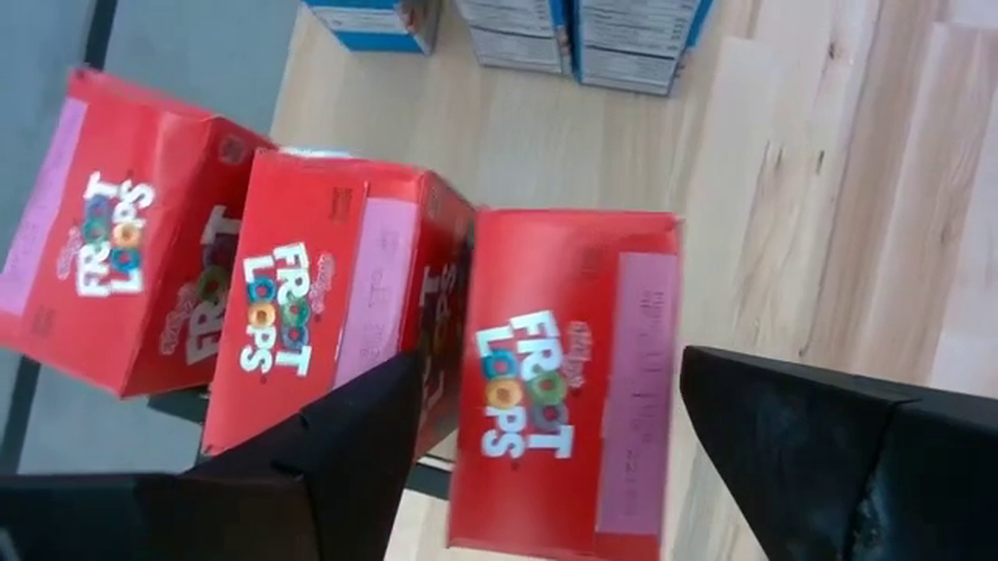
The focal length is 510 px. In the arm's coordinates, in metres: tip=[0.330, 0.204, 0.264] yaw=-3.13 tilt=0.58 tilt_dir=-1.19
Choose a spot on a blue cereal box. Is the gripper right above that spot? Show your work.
Blue cereal box: pixel (518, 25)
Going straight down, the gripper lands at: (550, 373)
Gap right in the picture ≈ -0.017 m
Gap up in the picture ≈ 0.130 m
Picture right, in the arm's axes = (cos(yaw), sin(yaw)) = (cos(-3.13), sin(-3.13)) = (-1.000, -0.012)
Picture up, in the arm's axes = (-sin(yaw), cos(yaw)) = (0.012, -1.000)
Move = gap right × picture right + gap up × picture up = -0.017 × (-1.000, -0.012) + 0.130 × (0.012, -1.000) = (0.019, -0.130) m
Target = tip + move = (0.330, 0.204) + (0.019, -0.130) = (0.349, 0.074) m
Length of the move = √(0.019² + (-0.130)²) = 0.131 m
Lined up (within 0.02 m)? 0.131 ≥ 0.02, so no
